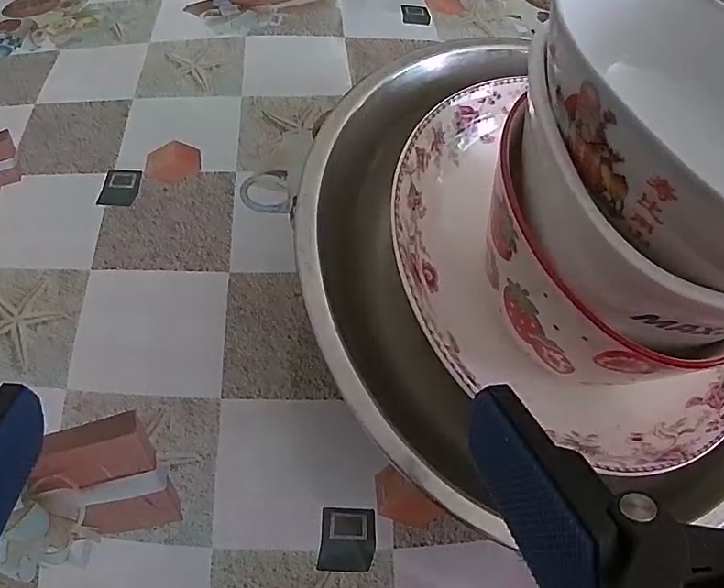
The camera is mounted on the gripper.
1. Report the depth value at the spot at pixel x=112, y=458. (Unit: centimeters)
20.0 centimeters
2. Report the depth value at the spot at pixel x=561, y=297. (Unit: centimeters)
15.0 centimeters
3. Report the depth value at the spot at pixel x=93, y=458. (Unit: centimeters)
19.9 centimeters
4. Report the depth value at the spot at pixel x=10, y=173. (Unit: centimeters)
26.5 centimeters
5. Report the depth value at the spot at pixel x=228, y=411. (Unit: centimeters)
21.8 centimeters
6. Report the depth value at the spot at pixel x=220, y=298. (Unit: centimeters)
24.4 centimeters
